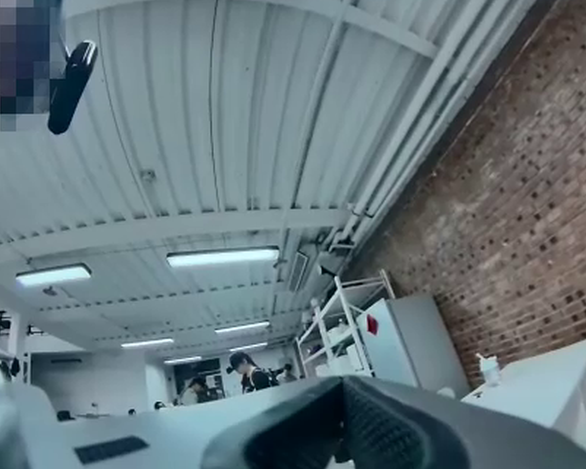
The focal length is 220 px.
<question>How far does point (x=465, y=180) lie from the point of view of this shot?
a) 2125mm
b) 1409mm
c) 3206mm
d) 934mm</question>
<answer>b</answer>
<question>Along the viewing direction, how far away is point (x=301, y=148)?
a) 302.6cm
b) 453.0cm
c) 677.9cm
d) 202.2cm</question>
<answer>d</answer>
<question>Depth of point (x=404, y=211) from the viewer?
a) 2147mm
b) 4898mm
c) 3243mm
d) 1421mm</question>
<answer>a</answer>
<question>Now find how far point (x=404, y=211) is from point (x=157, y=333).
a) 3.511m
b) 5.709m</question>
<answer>b</answer>
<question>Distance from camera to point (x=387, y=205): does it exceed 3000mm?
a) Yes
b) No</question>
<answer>b</answer>
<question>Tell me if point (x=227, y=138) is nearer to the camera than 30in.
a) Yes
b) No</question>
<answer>b</answer>
